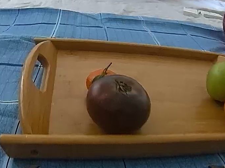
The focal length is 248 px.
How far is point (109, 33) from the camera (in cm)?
51.5
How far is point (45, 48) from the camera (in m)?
0.347
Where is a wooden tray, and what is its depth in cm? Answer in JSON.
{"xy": [149, 142], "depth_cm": 22.1}
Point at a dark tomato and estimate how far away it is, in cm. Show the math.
Pixel: (118, 104)
Edges: (86, 104), (150, 104)
Apparent size = 150 - 86 = 64 px
Physical size ≈ 6.2 cm
Distance = focal length × physical size / apparent size = 248 × 6.2 / 64 = 24.0 cm
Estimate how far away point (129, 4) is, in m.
0.890
